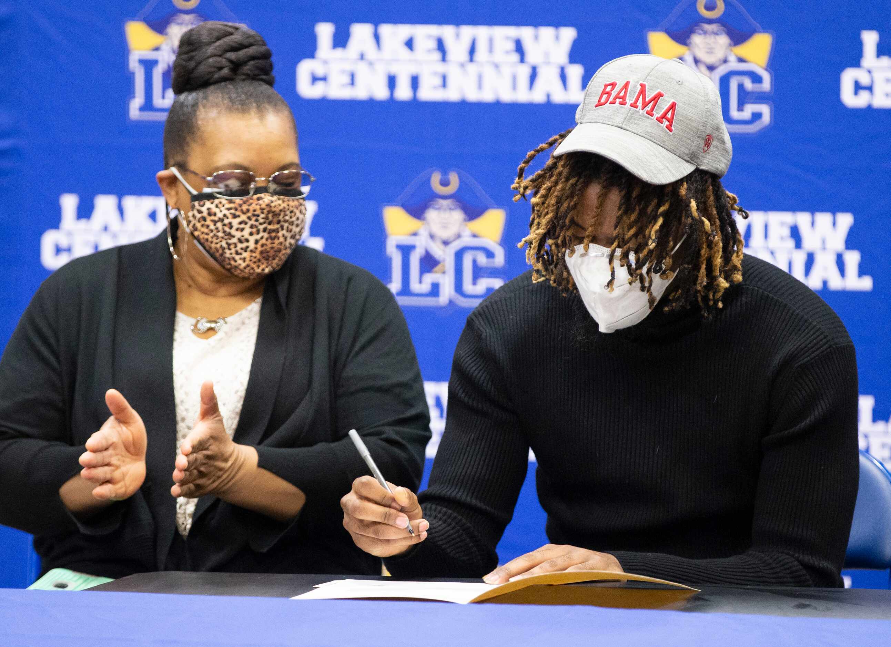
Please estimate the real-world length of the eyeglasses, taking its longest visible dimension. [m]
0.17 metres
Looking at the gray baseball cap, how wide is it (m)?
0.17 metres
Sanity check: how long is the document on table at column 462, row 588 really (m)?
0.38 metres
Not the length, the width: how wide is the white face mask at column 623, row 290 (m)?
0.14 metres
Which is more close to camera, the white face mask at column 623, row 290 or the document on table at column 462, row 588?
the document on table
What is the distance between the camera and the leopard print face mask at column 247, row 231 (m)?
1.75 metres
